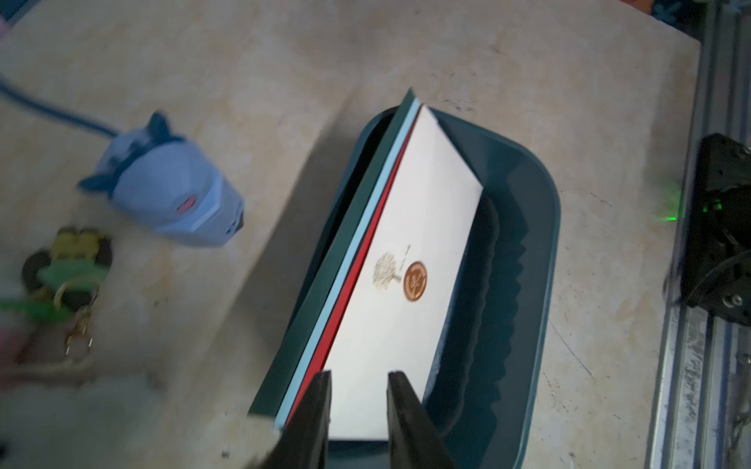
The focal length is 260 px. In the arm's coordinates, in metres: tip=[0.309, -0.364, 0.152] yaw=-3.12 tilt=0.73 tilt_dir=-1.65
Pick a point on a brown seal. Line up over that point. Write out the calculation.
Brown seal: at (415, 281)
Where the gripper would land: (354, 354)
Gap right in the picture ≈ 0.047 m
Gap up in the picture ≈ 0.043 m
Picture right, in the arm's axes = (cos(yaw), sin(yaw)) = (cos(-3.12), sin(-3.12)) = (-1.000, -0.022)
Picture up, in the arm's axes = (-sin(yaw), cos(yaw)) = (0.022, -1.000)
Move = gap right × picture right + gap up × picture up = 0.047 × (-1.000, -0.022) + 0.043 × (0.022, -1.000) = (-0.046, -0.044) m
New position = tip + move = (0.309, -0.364) + (-0.046, -0.044) = (0.263, -0.408) m
Distance to move = √((-0.046)² + (-0.044)²) = 0.064 m
Lined up to begin with (within 0.02 m)? 0.064 ≥ 0.02, so no
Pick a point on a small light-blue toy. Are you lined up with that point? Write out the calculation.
Small light-blue toy: at (163, 199)
Where the gripper would land: (354, 354)
Gap right in the picture ≈ -0.112 m
Gap up in the picture ≈ 0.084 m
Picture right, in the arm's axes = (cos(yaw), sin(yaw)) = (cos(-3.12), sin(-3.12)) = (-1.000, -0.022)
Picture up, in the arm's axes = (-sin(yaw), cos(yaw)) = (0.022, -1.000)
Move = gap right × picture right + gap up × picture up = -0.112 × (-1.000, -0.022) + 0.084 × (0.022, -1.000) = (0.114, -0.082) m
New position = tip + move = (0.309, -0.364) + (0.114, -0.082) = (0.423, -0.446) m
Distance to move = √(0.114² + (-0.082)²) = 0.140 m
Lined up (within 0.02 m)? 0.140 ≥ 0.02, so no
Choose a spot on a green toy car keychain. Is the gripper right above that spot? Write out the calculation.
Green toy car keychain: at (65, 264)
Where the gripper would land: (354, 354)
Gap right in the picture ≈ -0.216 m
Gap up in the picture ≈ 0.058 m
Picture right, in the arm's axes = (cos(yaw), sin(yaw)) = (cos(-3.12), sin(-3.12)) = (-1.000, -0.022)
Picture up, in the arm's axes = (-sin(yaw), cos(yaw)) = (0.022, -1.000)
Move = gap right × picture right + gap up × picture up = -0.216 × (-1.000, -0.022) + 0.058 × (0.022, -1.000) = (0.217, -0.053) m
New position = tip + move = (0.309, -0.364) + (0.217, -0.053) = (0.526, -0.417) m
Distance to move = √(0.217² + (-0.053)²) = 0.223 m
Lined up (within 0.02 m)? 0.223 ≥ 0.02, so no
